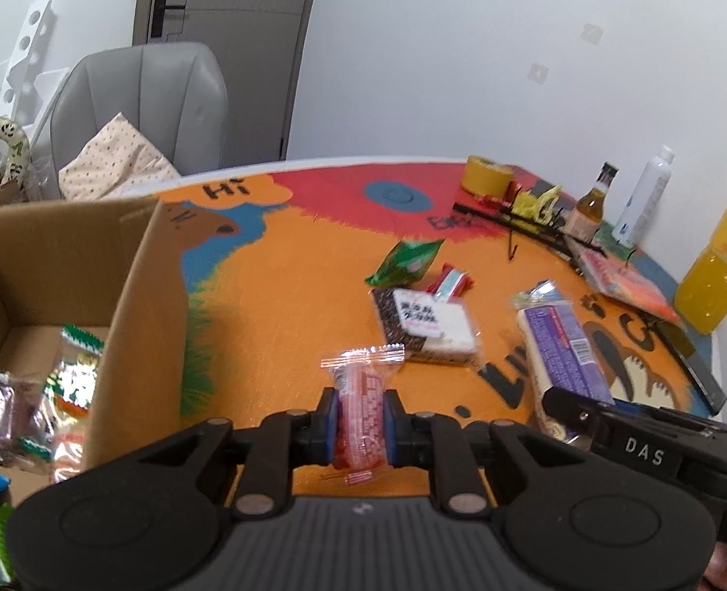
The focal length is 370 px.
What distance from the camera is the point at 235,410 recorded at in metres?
0.198

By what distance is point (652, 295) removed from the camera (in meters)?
0.425

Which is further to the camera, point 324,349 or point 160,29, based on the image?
point 160,29

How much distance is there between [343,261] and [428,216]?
0.164 meters

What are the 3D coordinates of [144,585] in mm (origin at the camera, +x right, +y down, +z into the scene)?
(-32, 41, 32)

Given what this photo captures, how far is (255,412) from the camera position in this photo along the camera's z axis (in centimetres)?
20.0

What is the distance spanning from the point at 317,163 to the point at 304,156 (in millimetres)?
1438

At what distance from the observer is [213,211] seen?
35.6 cm

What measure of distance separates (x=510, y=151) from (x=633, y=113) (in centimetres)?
37.8

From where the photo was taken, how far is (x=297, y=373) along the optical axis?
0.229 meters

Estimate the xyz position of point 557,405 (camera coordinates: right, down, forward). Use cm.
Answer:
(11.4, 6.3, 18.4)

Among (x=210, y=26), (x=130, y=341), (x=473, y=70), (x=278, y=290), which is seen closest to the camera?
(x=130, y=341)

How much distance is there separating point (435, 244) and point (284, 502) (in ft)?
0.880

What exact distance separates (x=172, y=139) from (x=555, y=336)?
94.5cm

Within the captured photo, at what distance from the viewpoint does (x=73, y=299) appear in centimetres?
18.9

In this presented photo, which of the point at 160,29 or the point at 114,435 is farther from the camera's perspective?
the point at 160,29

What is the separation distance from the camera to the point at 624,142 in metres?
0.626

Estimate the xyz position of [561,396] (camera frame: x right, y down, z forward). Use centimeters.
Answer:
(11.6, 5.7, 18.3)

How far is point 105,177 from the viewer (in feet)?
2.174

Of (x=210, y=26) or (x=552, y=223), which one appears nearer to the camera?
(x=552, y=223)

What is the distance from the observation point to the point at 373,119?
4.322ft

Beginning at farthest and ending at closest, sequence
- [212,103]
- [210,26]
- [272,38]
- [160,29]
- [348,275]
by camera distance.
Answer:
[272,38], [210,26], [160,29], [212,103], [348,275]

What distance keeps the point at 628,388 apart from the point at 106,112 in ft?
3.680
